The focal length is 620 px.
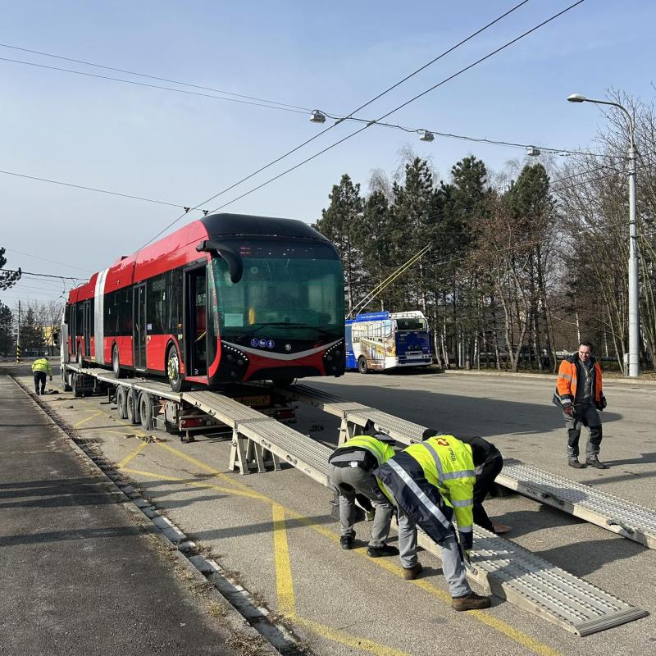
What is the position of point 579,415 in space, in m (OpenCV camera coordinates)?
(3.30, 1.15, 8.14)

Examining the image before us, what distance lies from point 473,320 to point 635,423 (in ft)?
84.5

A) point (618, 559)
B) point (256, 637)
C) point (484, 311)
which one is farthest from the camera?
point (484, 311)

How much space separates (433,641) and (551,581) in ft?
3.67

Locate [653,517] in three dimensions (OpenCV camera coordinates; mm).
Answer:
(2947, 1717, 5613)

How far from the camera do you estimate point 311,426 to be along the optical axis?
1241cm

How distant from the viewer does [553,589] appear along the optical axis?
13.9ft

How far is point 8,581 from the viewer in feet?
15.8

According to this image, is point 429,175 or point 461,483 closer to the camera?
point 461,483

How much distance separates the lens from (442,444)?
14.2 feet

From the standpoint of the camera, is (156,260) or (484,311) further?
(484,311)

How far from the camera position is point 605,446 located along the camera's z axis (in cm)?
949

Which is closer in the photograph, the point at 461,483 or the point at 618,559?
the point at 461,483

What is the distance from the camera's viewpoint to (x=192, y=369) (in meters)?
10.9

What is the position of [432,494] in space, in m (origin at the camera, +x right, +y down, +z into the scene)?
(0.70, 1.11, 4.16)

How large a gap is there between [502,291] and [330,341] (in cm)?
2531

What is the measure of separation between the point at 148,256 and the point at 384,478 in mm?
10519

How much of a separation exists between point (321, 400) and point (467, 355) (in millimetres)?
30640

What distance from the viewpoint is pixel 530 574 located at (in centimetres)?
447

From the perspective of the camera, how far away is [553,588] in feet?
14.0

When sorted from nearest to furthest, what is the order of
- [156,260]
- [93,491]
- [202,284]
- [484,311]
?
1. [93,491]
2. [202,284]
3. [156,260]
4. [484,311]

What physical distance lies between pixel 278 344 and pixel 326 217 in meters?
44.0

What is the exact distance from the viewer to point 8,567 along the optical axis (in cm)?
514
